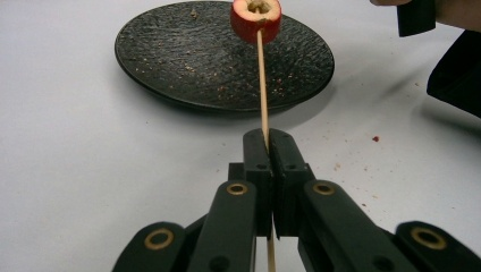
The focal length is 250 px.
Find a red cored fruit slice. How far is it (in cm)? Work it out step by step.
Location: (255, 14)
Opposite edges: (230, 22), (279, 22)
Apparent size = 279 - 230 = 49 px
True size ≈ 3.3 cm
Distance from the camera = focal length × true size / apparent size = 250 × 3.3 / 49 = 16.8 cm
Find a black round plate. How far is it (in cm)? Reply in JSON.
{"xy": [183, 53], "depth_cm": 24.0}
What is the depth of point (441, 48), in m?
0.341
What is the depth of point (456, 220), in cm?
15.6
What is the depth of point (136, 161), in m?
0.162
